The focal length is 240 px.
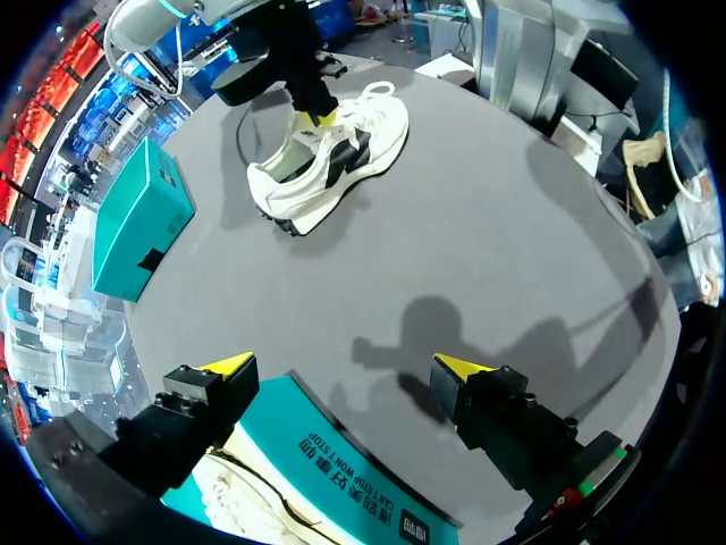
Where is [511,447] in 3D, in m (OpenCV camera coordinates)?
(0.040, 0.046, 0.039)

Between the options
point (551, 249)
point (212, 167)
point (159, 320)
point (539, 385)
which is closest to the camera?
point (539, 385)

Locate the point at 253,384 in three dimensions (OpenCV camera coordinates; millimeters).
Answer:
(-46, 50, 93)

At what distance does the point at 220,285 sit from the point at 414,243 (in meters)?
0.315

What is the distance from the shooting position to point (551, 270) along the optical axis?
0.830ft

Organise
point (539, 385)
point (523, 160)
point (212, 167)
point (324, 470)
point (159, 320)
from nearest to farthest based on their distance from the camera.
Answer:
point (324, 470)
point (539, 385)
point (523, 160)
point (159, 320)
point (212, 167)

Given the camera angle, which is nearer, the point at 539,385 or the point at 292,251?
the point at 539,385

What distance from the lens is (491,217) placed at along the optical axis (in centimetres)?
29.3

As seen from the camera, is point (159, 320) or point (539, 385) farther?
point (159, 320)

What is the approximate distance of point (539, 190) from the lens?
28.5 centimetres

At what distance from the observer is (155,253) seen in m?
0.398

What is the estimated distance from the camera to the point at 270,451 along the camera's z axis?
0.150 m

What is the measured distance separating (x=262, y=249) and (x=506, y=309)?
0.362m

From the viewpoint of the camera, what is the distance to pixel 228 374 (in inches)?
2.93

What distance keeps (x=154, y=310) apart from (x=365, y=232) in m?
0.485

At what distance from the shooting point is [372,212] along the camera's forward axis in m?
0.334

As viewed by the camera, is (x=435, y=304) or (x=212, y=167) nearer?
(x=435, y=304)

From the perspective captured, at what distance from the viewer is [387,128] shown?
310mm

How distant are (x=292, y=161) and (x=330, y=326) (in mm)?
239

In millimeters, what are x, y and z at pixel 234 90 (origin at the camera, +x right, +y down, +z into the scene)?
(-103, -154, 141)

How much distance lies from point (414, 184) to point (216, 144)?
531 mm

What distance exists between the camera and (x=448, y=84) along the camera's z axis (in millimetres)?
386

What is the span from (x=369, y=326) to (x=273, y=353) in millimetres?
140
